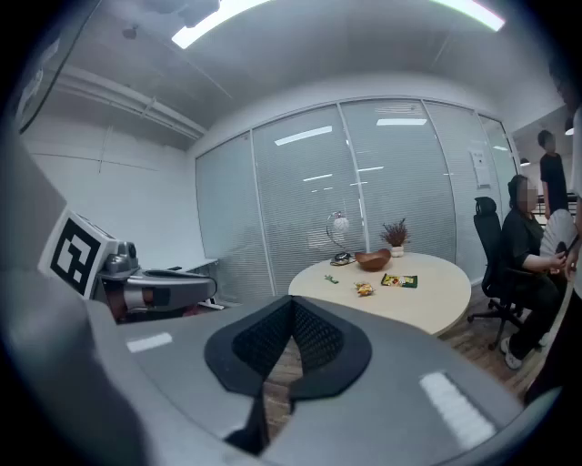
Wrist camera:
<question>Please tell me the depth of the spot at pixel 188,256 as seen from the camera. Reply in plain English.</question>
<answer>The camera sees the spot at pixel 188,256 at a depth of 5.4 ft.</answer>
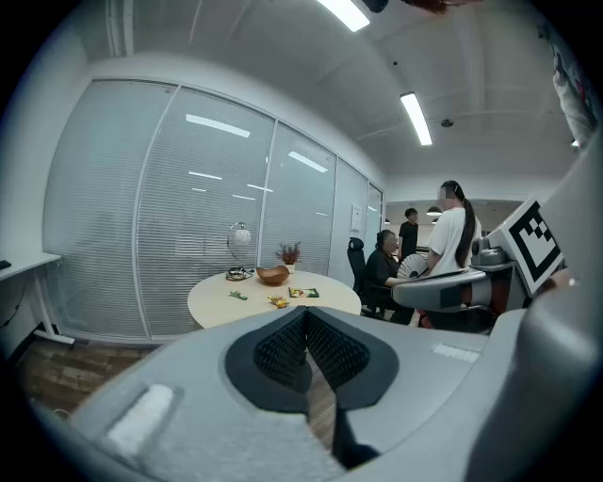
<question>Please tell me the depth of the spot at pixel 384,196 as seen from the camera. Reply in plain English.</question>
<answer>The camera sees the spot at pixel 384,196 at a depth of 11.0 ft.</answer>
